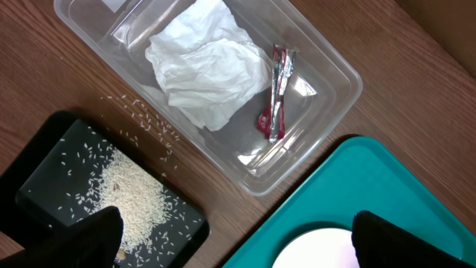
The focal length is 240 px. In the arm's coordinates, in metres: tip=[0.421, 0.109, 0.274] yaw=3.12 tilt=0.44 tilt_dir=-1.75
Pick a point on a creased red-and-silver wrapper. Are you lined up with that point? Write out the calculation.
Creased red-and-silver wrapper: at (270, 125)
Where the gripper would land: (225, 152)
Error right in the picture ≈ 0.060 m
Error up in the picture ≈ 0.041 m
Picture right, in the arm's axes = (cos(yaw), sin(yaw)) = (cos(3.12), sin(3.12)) = (-1.000, 0.022)
Picture up, in the arm's axes = (-sin(yaw), cos(yaw)) = (-0.022, -1.000)
Move = error right · picture right + error up · picture up = 0.060 · (-1.000, 0.022) + 0.041 · (-0.022, -1.000) = (-0.061, -0.040) m
Target = tip + move = (0.421, 0.109) + (-0.061, -0.040) = (0.360, 0.069) m
Length of the move = √((-0.061)² + (-0.040)²) = 0.073 m
Lined up (within 0.02 m)? 0.073 ≥ 0.02, so no
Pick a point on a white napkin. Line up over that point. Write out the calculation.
White napkin: at (212, 67)
Where the gripper would land: (225, 152)
Error right in the picture ≈ -0.020 m
Error up in the picture ≈ 0.119 m
Picture right, in the arm's axes = (cos(yaw), sin(yaw)) = (cos(3.12), sin(3.12)) = (-1.000, 0.022)
Picture up, in the arm's axes = (-sin(yaw), cos(yaw)) = (-0.022, -1.000)
Move = error right · picture right + error up · picture up = -0.020 · (-1.000, 0.022) + 0.119 · (-0.022, -1.000) = (0.017, -0.119) m
Target = tip + move = (0.421, 0.109) + (0.017, -0.119) = (0.438, -0.010) m
Length of the move = √(0.017² + (-0.119)²) = 0.120 m
Lined up to begin with (within 0.02 m)? 0.120 ≥ 0.02, so no
